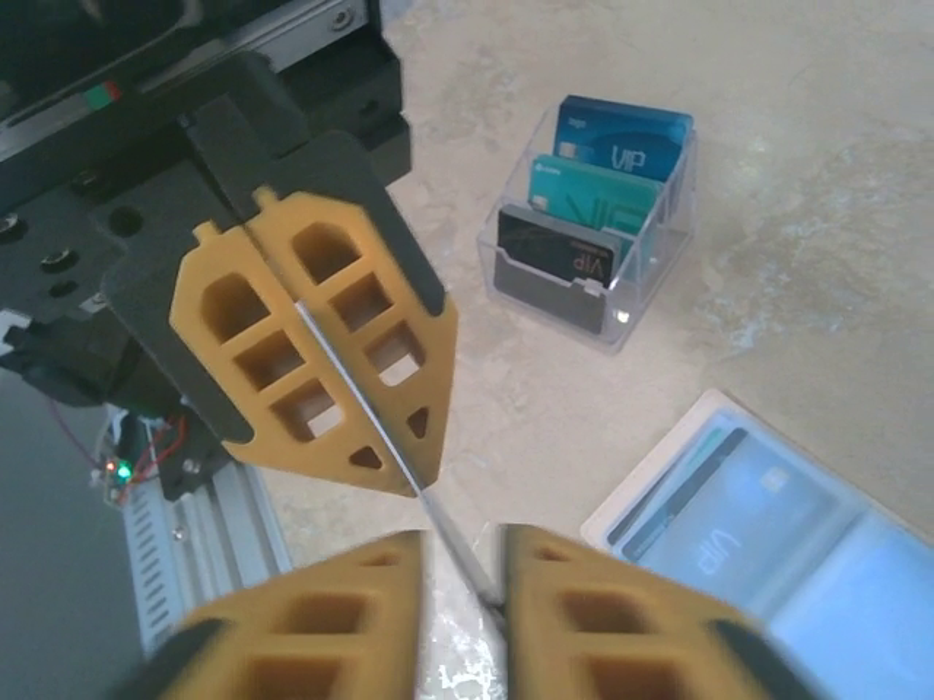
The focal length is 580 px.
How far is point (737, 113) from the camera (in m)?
0.382
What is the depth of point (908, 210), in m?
0.304
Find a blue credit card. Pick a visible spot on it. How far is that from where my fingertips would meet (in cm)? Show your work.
Where the fingertips would meet: pixel (467, 553), depth ≈ 9.4 cm
Blue credit card: pixel (620, 137), depth ≈ 33.3 cm
Forward = object depth - fingertip depth = 33.3 - 9.4 = 23.9 cm
Right of the fingertips ≈ 9.1 cm
Down from the fingertips ≈ -15.5 cm
Total distance = sqrt(forward^2 + right^2 + down^2) = sqrt(23.9^2 + 9.1^2 + (-15.5)^2) = 29.9 cm
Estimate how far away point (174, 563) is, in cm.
42.4
